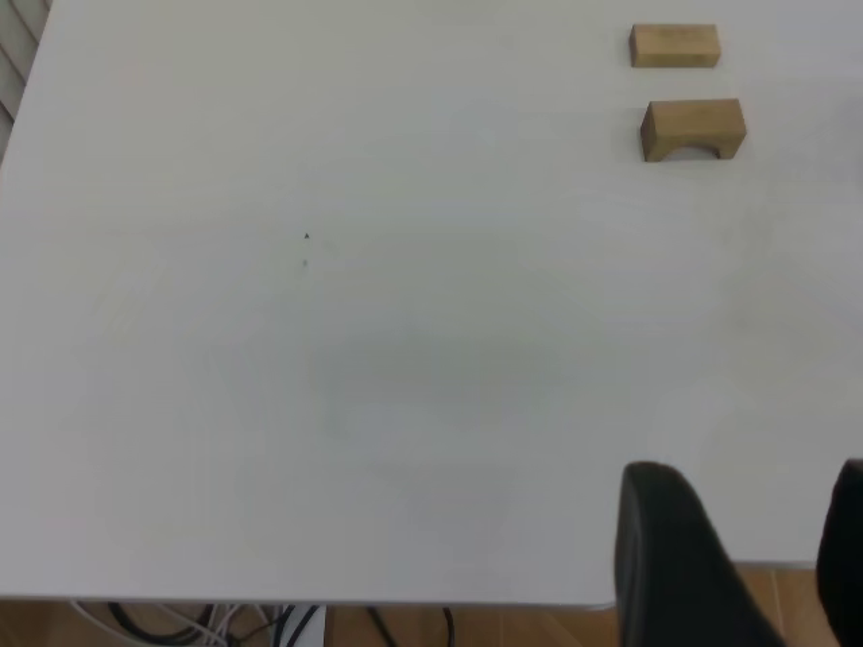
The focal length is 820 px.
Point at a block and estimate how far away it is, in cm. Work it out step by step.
Pixel: (711, 124)
Opposite edges: (640, 131), (744, 128)
Span in the image = √((744 - 640)² + (131 - 128)²) = 104 px
Actual span ≈ 6.6 cm
Depth = focal length × actual span / span in the image = 820 × 6.6 / 104 = 52.0 cm
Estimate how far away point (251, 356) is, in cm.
51.2
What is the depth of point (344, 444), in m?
0.49
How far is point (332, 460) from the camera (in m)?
0.48
